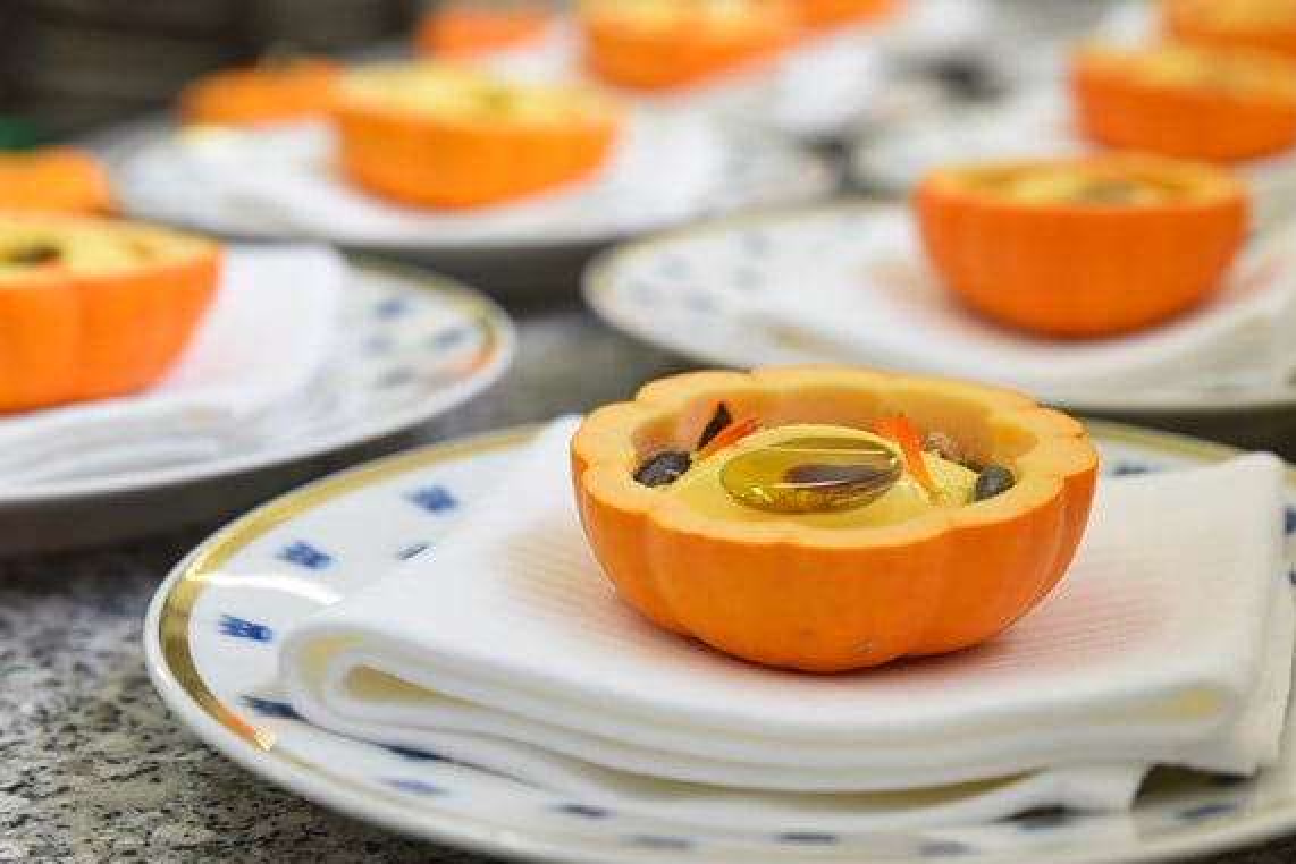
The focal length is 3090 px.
I'd like the distance from the camera to the blurred pumpkin in background at <1192, 100>. Report lengths in mm. -> ~1078 mm
How long is the hollowed pumpkin shell at <818, 563>, measured along its longest visible side, in mm? -> ~93 mm
